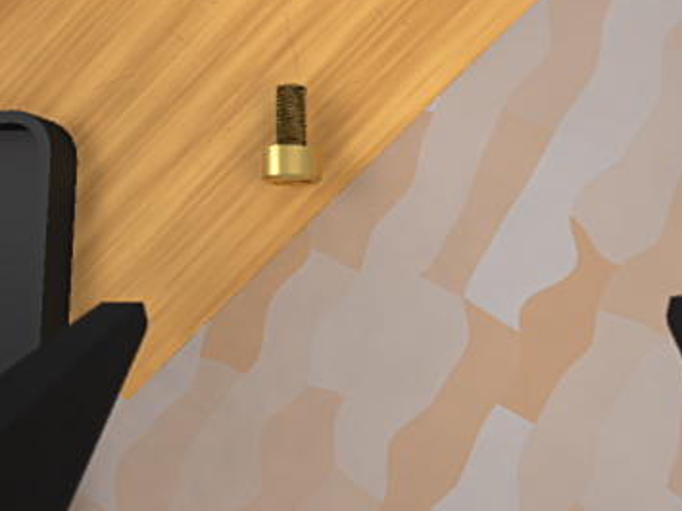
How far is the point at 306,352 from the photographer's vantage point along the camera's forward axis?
250 mm

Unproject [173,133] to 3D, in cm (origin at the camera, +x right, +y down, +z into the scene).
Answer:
(-6.8, -5.1, 27.2)

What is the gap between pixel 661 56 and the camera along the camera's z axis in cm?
21.4

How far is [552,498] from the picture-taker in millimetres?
218

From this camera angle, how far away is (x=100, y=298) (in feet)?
0.911

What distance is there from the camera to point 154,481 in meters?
0.266

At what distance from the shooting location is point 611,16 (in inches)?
8.68

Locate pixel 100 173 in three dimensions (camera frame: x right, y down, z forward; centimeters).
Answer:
(-10.0, -3.5, 28.1)

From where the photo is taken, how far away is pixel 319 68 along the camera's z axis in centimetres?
25.4

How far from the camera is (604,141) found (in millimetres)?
219
